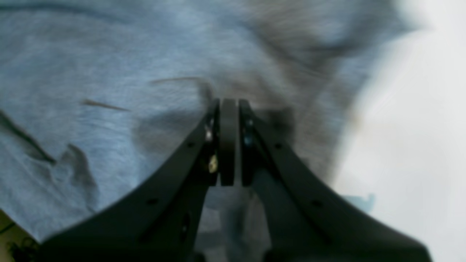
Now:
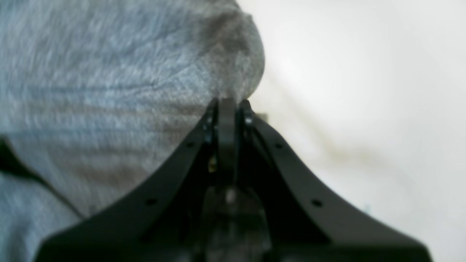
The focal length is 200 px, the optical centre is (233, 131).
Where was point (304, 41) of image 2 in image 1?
[456, 95]
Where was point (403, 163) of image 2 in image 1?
out of view
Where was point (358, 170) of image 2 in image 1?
[445, 207]
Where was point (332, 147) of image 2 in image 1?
[434, 182]
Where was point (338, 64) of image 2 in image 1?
out of view
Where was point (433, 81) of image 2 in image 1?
out of view
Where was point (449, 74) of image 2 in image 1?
out of view
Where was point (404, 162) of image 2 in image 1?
out of view
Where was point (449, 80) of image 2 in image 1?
out of view
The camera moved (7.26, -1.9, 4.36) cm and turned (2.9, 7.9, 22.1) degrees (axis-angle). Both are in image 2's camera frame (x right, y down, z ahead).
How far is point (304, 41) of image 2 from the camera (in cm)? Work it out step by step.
Match in image 1: (456, 95)
Lens distortion: too large to triangulate
Depth by eye ≈ 10.6 cm
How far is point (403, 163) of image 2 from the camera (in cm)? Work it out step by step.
Match in image 1: out of view, so can't triangulate
Depth by eye ≈ 12.3 cm
